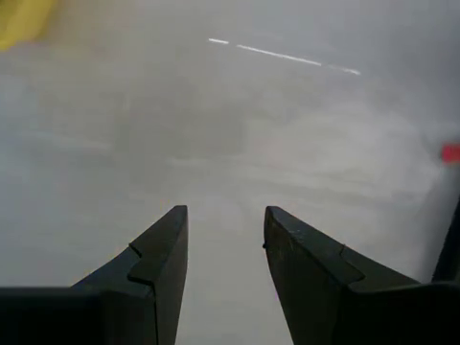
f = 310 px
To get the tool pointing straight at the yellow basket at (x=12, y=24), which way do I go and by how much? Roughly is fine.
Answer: Shift 0.11 m left and 0.07 m up.
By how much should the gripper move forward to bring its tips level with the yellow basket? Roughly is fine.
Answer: 0.08 m.
